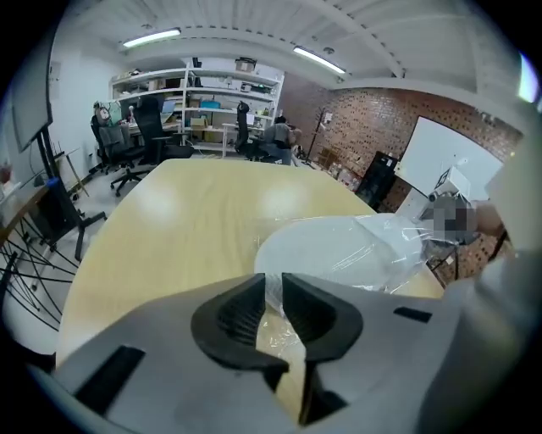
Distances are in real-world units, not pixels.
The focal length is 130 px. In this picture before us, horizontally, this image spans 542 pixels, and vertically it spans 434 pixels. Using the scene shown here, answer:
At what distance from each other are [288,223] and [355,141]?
3.394 m

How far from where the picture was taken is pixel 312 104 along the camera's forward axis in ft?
12.059

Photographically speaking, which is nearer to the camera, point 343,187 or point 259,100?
point 343,187

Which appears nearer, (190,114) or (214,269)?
(214,269)

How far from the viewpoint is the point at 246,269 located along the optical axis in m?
0.130

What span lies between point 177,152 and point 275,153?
134.6 centimetres

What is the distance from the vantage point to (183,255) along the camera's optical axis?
12.2 centimetres

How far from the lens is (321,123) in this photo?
3321mm

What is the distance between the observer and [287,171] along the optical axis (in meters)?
0.408

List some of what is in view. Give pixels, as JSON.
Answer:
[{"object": "shoe", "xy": [339, 250]}]

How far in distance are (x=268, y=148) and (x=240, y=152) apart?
47.4cm

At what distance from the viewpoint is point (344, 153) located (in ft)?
9.110

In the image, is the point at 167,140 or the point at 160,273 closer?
the point at 160,273

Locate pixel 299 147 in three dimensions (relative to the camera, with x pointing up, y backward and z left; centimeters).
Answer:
(243.1, -443.0, -103.1)

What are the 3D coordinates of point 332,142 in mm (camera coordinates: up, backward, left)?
(1945, -3101, -1680)

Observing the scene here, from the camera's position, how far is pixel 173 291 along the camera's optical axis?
0.091 meters

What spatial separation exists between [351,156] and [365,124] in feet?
3.134

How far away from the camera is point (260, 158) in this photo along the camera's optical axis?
215.2 cm
